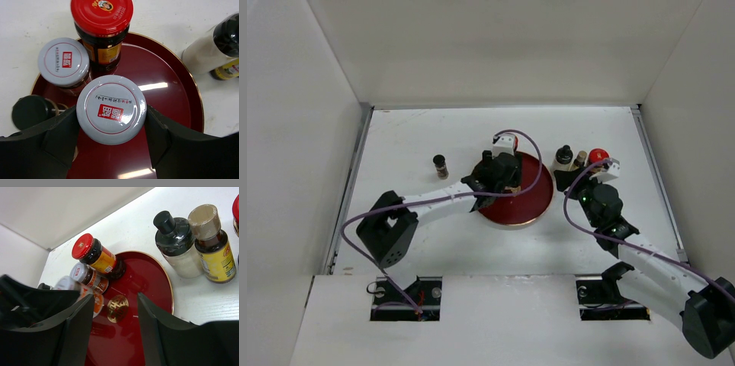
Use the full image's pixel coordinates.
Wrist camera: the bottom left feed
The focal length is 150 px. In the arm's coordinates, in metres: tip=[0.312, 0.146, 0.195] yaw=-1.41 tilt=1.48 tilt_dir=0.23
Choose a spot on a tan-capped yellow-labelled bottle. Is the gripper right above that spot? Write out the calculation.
Tan-capped yellow-labelled bottle: at (211, 246)
Where the gripper would land: (178, 329)
Error right in the image: about 0.096 m
Error up in the image: about 0.061 m
Image right, in the arm's axes = (cos(yaw), sin(yaw)) = (cos(-1.41), sin(-1.41)) = (0.160, -0.987)
Image up, in the arm's axes = (-sin(yaw), cos(yaw)) = (0.987, 0.160)
Move = error right * image right + error up * image up = 0.096 * (0.160, -0.987) + 0.061 * (0.987, 0.160) = (0.076, -0.085) m
New position = tip + move = (0.312, 0.146) + (0.076, -0.085) = (0.388, 0.061) m
Distance to move = sqrt(0.076^2 + (-0.085)^2) = 0.114 m
Lined up (within 0.02 m)? 0.114 >= 0.02, so no
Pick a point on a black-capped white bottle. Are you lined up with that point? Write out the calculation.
Black-capped white bottle: at (175, 246)
Where the gripper would land: (178, 329)
Error right in the image: about 0.057 m, ignoring height (the point only appears left of the landing spot because of the viewpoint)
Error up in the image: about 0.086 m
Image right, in the arm's axes = (cos(yaw), sin(yaw)) = (cos(-1.41), sin(-1.41)) = (0.160, -0.987)
Image up, in the arm's axes = (-sin(yaw), cos(yaw)) = (0.987, 0.160)
Move = error right * image right + error up * image up = 0.057 * (0.160, -0.987) + 0.086 * (0.987, 0.160) = (0.094, -0.042) m
New position = tip + move = (0.312, 0.146) + (0.094, -0.042) = (0.406, 0.104) m
Distance to move = sqrt(0.094^2 + (-0.042)^2) = 0.103 m
Lined up (within 0.02 m)? 0.103 >= 0.02, so no
